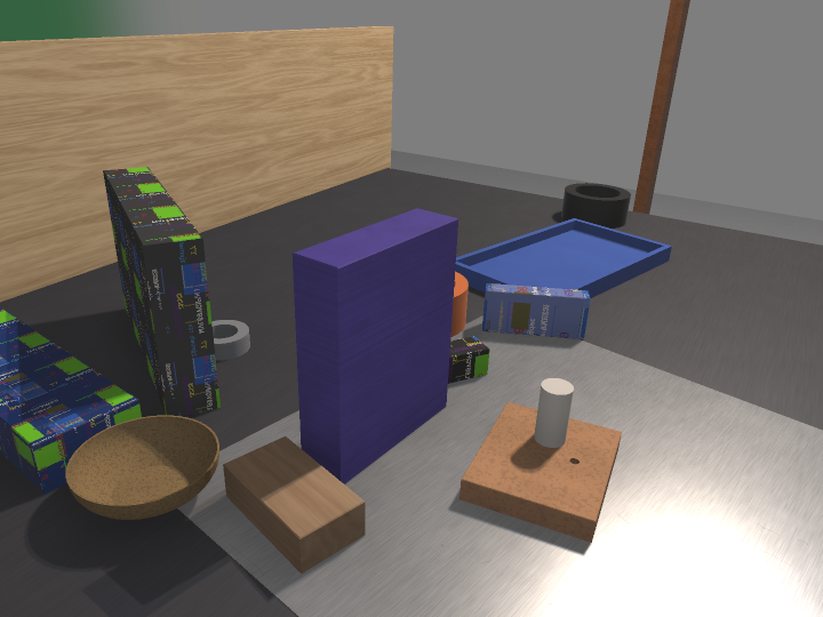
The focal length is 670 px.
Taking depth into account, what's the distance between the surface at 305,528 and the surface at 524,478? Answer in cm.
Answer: 16.6 centimeters
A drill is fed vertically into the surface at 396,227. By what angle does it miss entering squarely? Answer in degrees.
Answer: 0°
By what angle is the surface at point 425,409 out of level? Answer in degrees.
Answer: 90°
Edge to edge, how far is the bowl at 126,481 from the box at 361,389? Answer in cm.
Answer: 6.0 centimeters
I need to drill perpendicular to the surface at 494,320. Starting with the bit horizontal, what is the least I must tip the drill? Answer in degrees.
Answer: 0°
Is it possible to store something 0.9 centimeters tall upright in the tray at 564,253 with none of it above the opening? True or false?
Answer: true
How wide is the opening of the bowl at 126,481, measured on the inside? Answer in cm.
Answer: 10.0 centimeters
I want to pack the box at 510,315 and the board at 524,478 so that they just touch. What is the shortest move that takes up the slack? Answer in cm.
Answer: 16.9 centimeters
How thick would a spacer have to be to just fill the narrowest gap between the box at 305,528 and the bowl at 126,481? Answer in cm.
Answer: 0.5 centimeters
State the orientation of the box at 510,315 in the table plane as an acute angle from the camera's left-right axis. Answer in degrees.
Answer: 6°
